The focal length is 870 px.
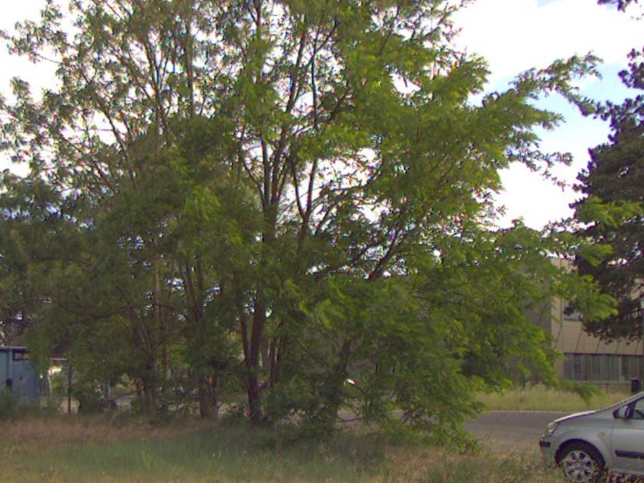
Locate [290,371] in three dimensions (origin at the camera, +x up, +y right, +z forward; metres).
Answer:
(-1.82, -0.46, 12.66)

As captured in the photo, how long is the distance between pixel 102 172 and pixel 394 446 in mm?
9125

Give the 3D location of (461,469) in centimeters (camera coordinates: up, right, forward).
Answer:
(-267, 167, 1089)

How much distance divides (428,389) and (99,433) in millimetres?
5252

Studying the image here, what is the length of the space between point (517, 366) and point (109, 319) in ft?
29.3

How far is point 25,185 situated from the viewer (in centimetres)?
1429

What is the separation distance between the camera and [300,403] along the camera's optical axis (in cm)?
1305

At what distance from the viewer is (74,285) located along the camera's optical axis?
51.6ft

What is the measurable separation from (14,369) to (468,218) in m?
10.5

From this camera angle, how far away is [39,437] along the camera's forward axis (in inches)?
522

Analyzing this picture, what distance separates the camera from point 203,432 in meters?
12.6

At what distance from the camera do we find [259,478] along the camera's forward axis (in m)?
10.2

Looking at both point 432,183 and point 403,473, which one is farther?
point 432,183

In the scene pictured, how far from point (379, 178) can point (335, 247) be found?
188cm

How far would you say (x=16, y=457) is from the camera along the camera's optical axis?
35.8ft

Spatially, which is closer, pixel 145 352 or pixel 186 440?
pixel 186 440

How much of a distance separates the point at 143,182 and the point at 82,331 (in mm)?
4701

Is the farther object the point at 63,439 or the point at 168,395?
the point at 168,395

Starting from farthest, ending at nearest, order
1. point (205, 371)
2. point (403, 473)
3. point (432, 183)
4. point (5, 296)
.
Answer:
point (205, 371)
point (5, 296)
point (432, 183)
point (403, 473)

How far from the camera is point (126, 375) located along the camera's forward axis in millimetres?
14772

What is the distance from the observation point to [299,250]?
1268 centimetres

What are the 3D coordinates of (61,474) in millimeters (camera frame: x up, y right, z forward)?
(-2692, -3122, 9920)

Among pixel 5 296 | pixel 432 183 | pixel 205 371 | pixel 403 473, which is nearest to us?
pixel 403 473
